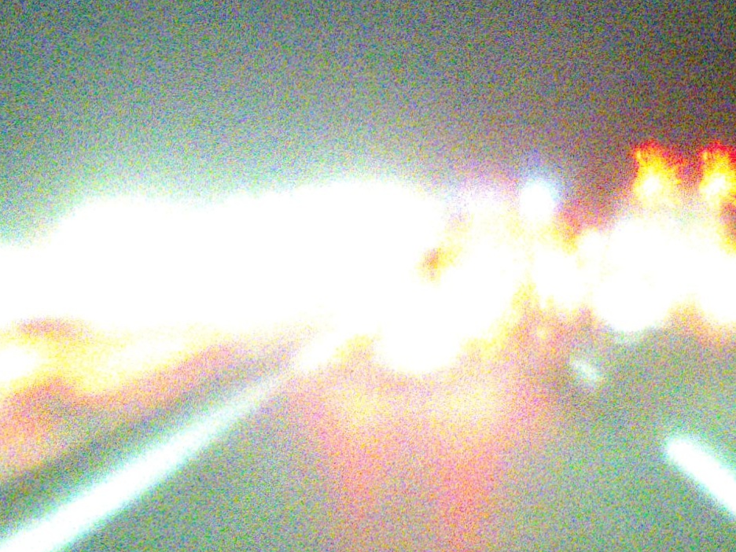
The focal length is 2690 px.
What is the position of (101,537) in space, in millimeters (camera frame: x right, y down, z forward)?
(-1443, 1410, 14698)

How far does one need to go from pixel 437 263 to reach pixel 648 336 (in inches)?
959

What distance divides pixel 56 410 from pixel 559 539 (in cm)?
1618

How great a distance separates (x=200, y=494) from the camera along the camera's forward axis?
671 inches

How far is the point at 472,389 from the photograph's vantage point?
96.7 ft

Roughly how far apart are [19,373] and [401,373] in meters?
4.18

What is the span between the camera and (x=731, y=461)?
19975mm

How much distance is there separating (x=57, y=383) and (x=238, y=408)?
4.07 metres

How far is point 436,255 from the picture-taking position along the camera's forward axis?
97.0ft

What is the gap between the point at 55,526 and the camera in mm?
15027

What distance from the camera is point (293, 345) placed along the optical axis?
29578mm

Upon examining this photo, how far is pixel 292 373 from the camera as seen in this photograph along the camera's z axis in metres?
29.6

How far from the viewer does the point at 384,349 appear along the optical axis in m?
29.6

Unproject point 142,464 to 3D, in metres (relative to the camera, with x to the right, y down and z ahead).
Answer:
(-1.56, 1.30, 18.81)

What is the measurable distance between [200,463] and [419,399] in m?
9.71

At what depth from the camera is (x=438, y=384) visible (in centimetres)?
2956

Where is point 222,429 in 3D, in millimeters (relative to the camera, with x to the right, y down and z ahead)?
(-1264, 1331, 23526)

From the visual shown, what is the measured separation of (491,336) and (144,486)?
483 inches
